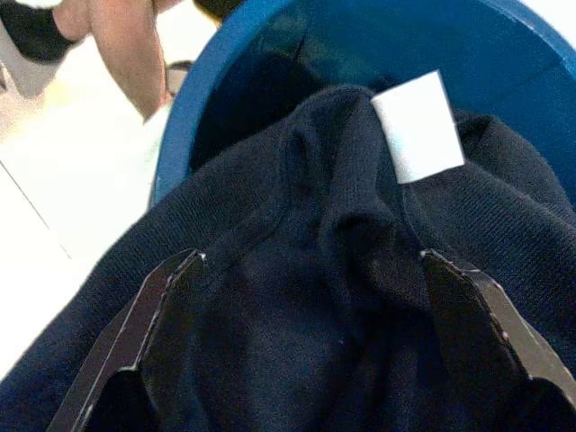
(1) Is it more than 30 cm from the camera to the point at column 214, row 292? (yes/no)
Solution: No.
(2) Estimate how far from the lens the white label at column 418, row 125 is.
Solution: 13.4 cm.
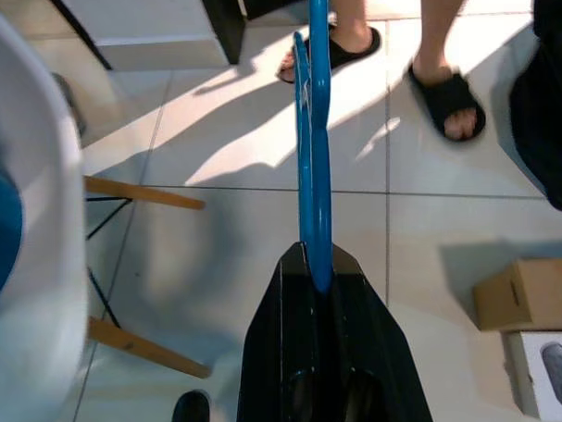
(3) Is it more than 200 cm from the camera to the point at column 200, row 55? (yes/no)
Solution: No.
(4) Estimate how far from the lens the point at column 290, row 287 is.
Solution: 7.7 cm.
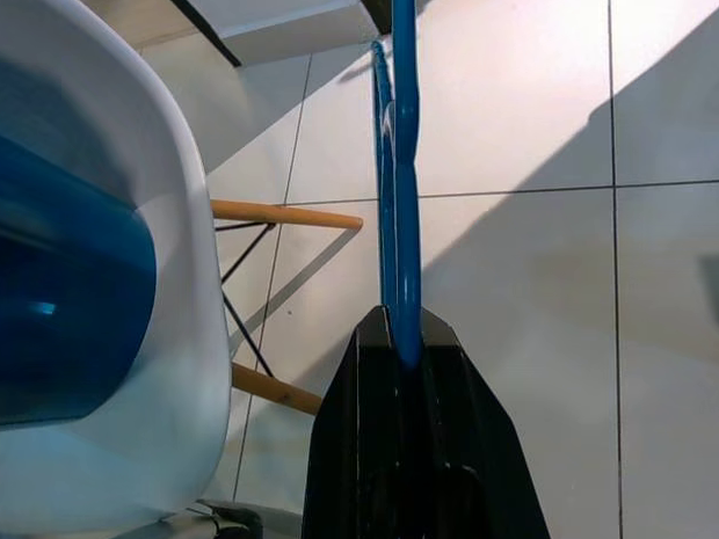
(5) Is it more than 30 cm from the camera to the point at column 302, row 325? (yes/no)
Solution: Yes.
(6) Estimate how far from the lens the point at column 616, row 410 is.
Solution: 59.5 cm.
